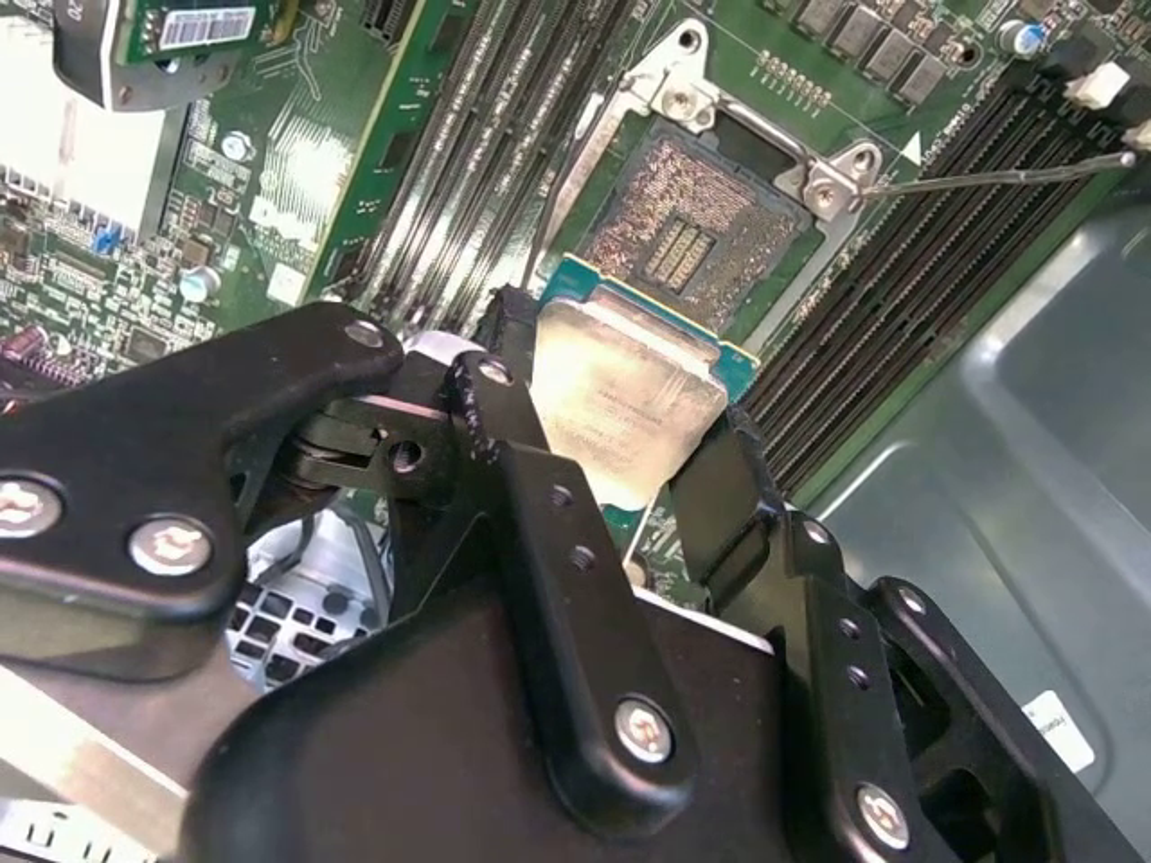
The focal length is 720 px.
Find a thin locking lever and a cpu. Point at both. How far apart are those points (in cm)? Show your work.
Thin locking lever: at (1008, 175), depth ≈ 14.4 cm
Cpu: at (630, 387), depth ≈ 14.4 cm
Difference in the image plane ≈ 8.8 cm
Depth difference = 14.4 − 14.4 = 0.0 cm
Straight-line distance = √(difference in the image plane² + depth difference²) = √(8.8² + 0.0²) = 8.8 cm
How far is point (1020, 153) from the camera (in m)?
0.184
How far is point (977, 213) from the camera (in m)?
0.193
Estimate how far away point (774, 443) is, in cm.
23.6
